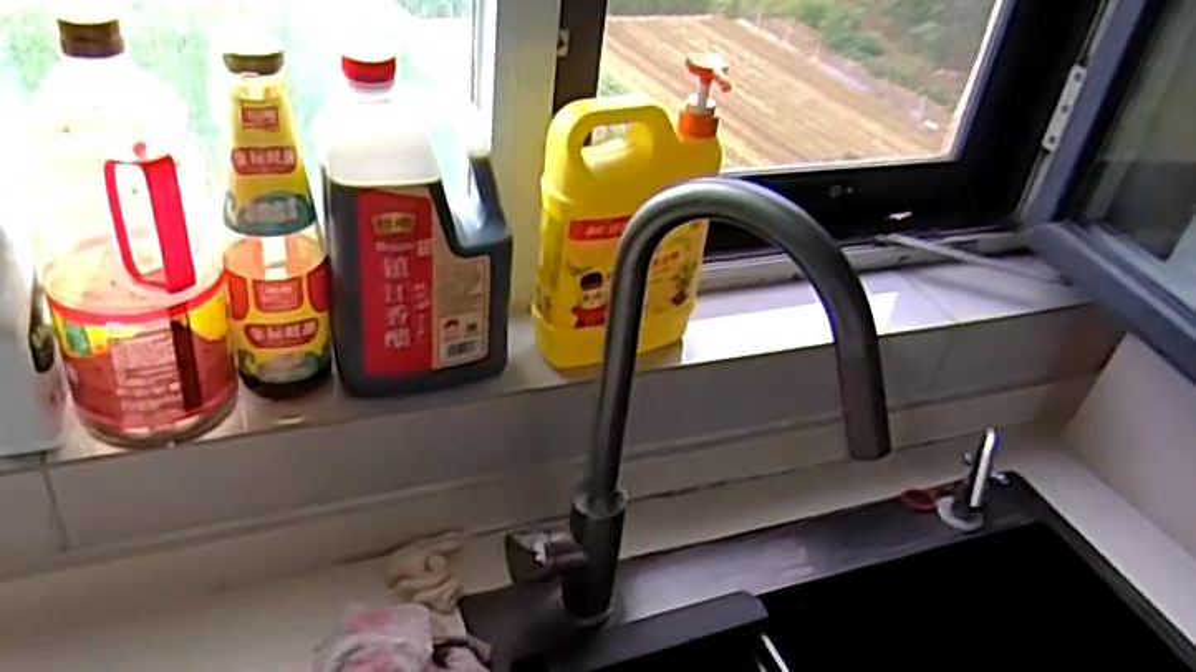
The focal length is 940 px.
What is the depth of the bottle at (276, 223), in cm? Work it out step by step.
Edges: (256, 53), (283, 396)
Physical span: about 26.4 cm
Span in the image = sqrt((283 - 256)^2 + (396 - 53)^2) = 344 px
Depth = focal length * physical span / span in the image = 940 * 26.4 / 344 = 72.1 cm
